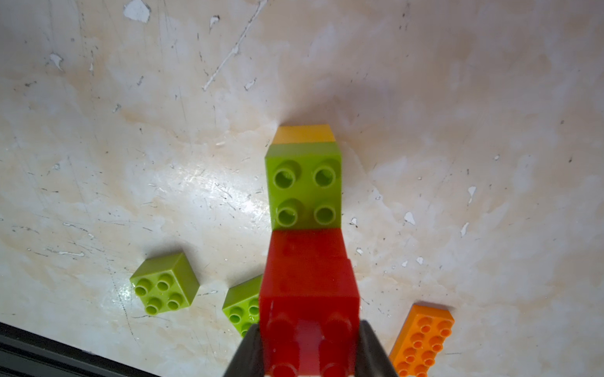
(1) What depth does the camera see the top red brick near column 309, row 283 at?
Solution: roughly 3.3 in
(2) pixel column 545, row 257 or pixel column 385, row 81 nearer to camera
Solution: pixel column 385, row 81
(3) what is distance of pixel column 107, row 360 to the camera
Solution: roughly 9.4 in
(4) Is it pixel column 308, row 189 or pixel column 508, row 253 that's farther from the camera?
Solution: pixel column 508, row 253
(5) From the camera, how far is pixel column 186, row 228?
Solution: roughly 7.3 in
